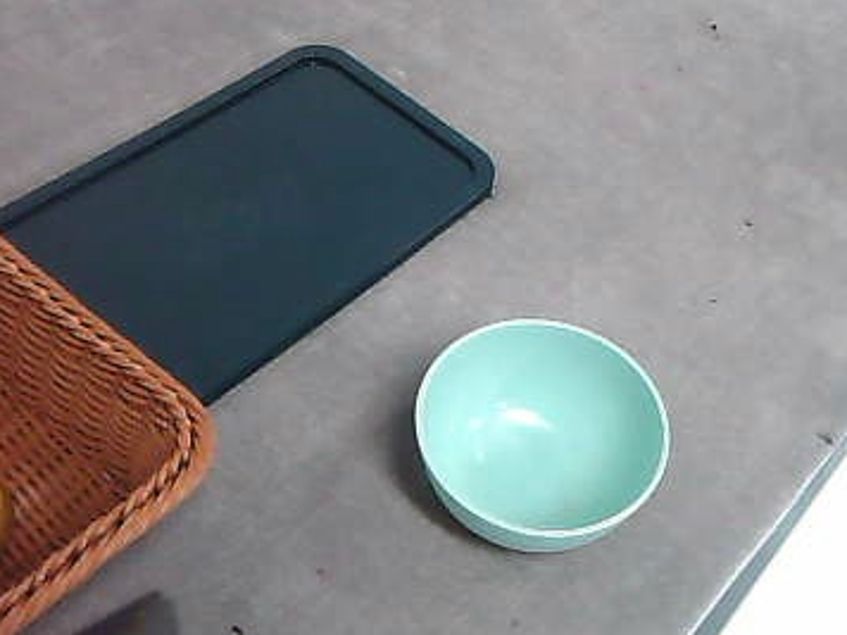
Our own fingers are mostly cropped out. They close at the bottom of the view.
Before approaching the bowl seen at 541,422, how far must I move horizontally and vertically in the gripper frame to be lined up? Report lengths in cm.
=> 2.2 cm left, 15.7 cm down
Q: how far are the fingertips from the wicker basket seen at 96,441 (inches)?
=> around 17.0 in
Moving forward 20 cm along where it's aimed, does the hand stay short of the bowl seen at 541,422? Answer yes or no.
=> yes
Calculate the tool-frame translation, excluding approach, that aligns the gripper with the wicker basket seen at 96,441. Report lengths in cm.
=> 22.1 cm left, 13.7 cm down
